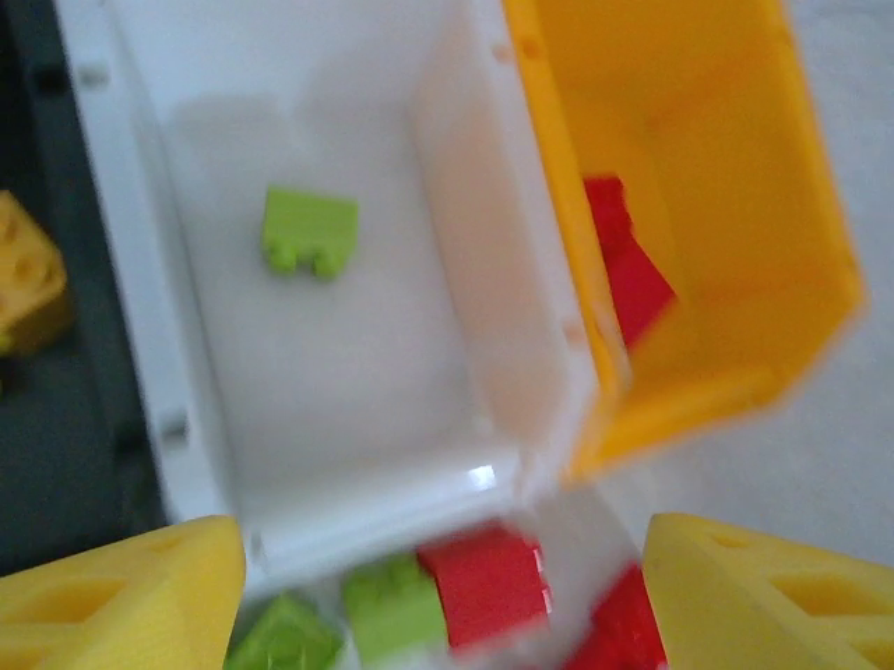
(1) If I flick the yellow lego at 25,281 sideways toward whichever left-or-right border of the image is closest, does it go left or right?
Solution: Left
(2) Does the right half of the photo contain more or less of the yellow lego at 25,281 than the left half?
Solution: Less
